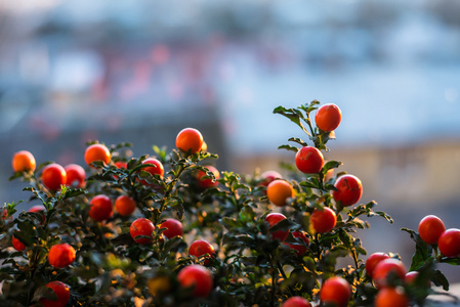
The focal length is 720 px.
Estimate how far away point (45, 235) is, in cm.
36.6
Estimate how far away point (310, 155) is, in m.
0.361
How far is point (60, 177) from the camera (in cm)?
40.7
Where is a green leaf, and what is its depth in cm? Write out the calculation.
Pixel: (291, 116)
Edges: (278, 106), (309, 134)
Apparent span = sqrt((309 - 278)^2 + (134 - 106)^2) = 42 px
True span ≈ 2.2 cm
Depth = focal length * true span / apparent span = 720 * 2.2 / 42 = 37.7 cm
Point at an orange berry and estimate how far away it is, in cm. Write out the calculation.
Pixel: (53, 176)
Edges: (52, 189), (54, 163)
Apparent span = sqrt((54 - 52)^2 + (189 - 163)^2) = 26 px
True span ≈ 1.5 cm
Depth = focal length * true span / apparent span = 720 * 1.5 / 26 = 41.5 cm
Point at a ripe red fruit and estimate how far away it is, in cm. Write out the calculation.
Pixel: (196, 279)
Edges: (181, 269), (211, 289)
Apparent span = sqrt((211 - 181)^2 + (289 - 269)^2) = 36 px
True span ≈ 1.5 cm
Depth = focal length * true span / apparent span = 720 * 1.5 / 36 = 30.0 cm
